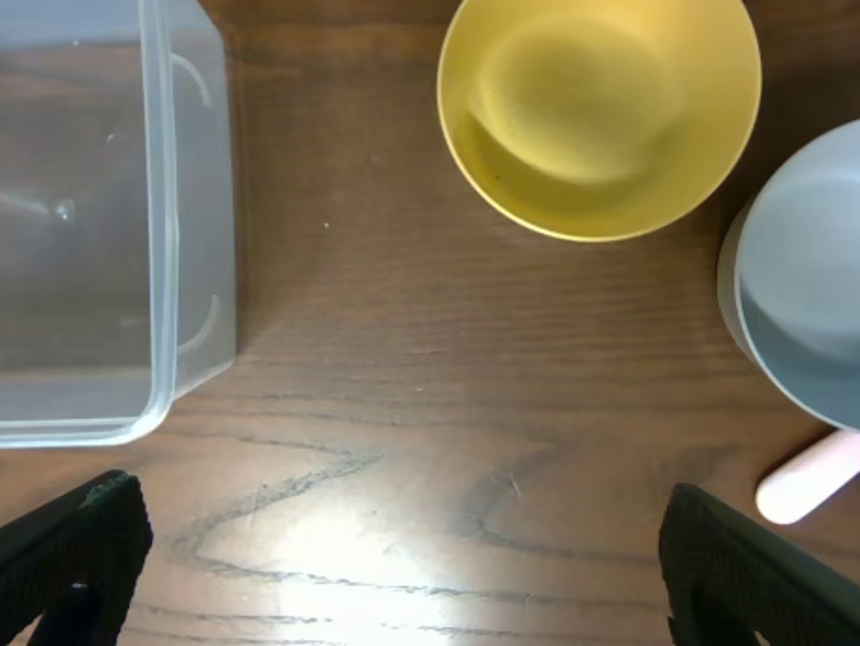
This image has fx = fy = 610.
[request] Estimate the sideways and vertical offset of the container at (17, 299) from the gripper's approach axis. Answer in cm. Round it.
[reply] left: 19 cm, down: 5 cm
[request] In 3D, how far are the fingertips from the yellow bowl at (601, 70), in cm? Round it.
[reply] roughly 24 cm
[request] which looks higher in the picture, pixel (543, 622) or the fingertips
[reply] the fingertips
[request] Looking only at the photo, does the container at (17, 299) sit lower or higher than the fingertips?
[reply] higher
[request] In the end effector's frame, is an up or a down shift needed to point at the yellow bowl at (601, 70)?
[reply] up
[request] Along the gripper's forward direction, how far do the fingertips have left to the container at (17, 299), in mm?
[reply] roughly 198 mm
